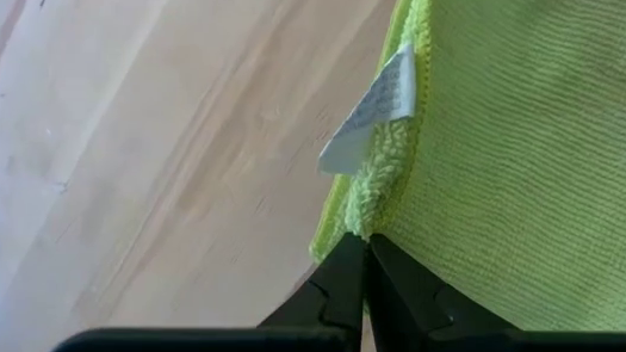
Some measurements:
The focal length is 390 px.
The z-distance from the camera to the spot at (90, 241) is 208 millimeters.
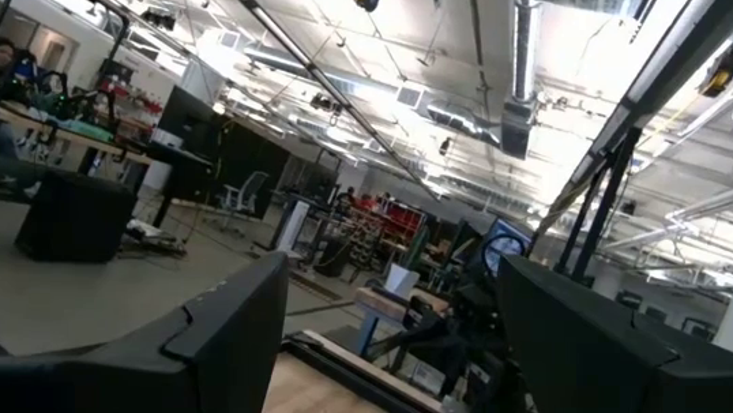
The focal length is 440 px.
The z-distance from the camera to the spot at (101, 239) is 3019 millimeters.
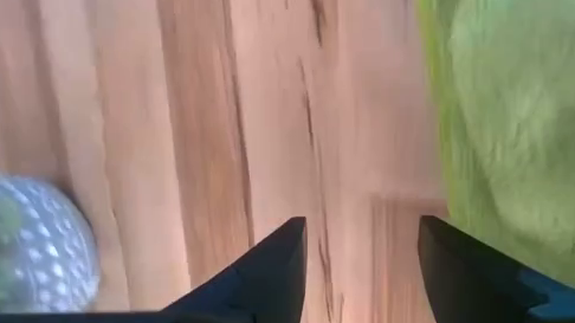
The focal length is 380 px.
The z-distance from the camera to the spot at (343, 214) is 149 millimeters.
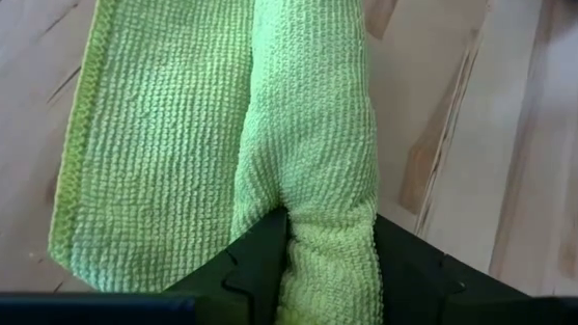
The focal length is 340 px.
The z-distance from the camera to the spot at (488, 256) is 124 millimeters.
